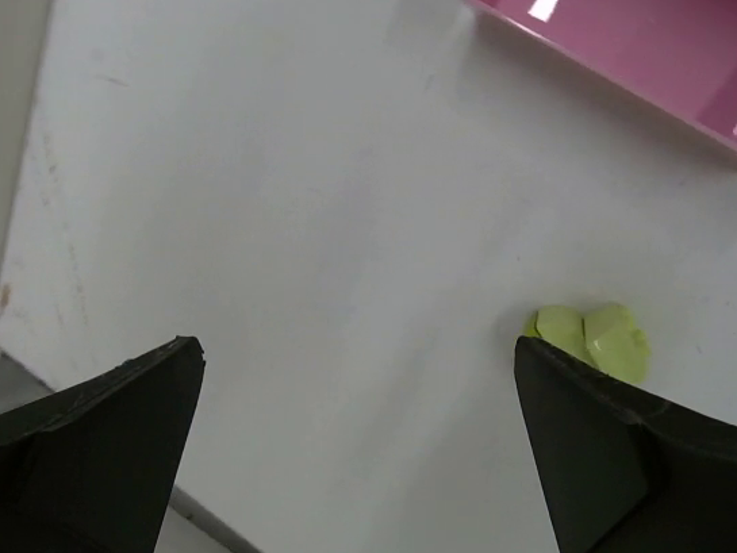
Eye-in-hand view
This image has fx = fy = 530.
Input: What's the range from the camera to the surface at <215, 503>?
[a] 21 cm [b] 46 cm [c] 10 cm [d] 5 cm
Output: b
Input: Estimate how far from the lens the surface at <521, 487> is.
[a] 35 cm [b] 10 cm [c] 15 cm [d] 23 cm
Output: a
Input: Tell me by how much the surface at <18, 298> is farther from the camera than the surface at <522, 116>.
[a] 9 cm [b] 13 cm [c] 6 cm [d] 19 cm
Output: d
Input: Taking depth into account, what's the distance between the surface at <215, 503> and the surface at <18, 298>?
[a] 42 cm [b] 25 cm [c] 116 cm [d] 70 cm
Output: b
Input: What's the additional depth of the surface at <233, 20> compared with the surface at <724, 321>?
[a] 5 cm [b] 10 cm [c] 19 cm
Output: a
